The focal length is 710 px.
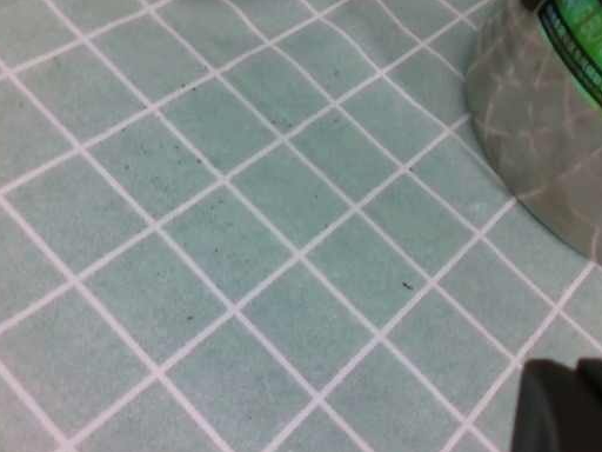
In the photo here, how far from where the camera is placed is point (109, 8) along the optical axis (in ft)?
1.113

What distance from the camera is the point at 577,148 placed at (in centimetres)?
31.3

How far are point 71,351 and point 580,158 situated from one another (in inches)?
8.82

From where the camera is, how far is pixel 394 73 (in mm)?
375

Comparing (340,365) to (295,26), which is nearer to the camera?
(340,365)

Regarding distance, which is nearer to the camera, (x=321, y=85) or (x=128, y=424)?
(x=128, y=424)

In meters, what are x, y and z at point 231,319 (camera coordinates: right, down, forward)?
(-0.027, 0.036, 0.277)

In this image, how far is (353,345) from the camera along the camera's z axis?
28.7cm

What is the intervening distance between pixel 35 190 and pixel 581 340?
24.1 cm

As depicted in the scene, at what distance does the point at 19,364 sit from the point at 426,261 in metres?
0.172

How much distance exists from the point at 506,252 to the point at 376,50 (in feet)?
0.419

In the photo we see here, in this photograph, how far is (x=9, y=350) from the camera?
0.809 feet

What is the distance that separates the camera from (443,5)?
16.40 inches

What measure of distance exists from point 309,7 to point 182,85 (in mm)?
95

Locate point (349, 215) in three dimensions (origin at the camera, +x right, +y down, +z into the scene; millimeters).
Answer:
(22, -4, 319)

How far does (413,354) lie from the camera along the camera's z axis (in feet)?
0.960

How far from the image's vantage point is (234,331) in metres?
0.275

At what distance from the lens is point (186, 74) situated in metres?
0.332

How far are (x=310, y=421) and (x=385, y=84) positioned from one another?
0.600 ft

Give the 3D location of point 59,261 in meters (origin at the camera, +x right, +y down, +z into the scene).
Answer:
(-0.091, 0.014, 0.268)

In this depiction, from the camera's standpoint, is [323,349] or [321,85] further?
[321,85]
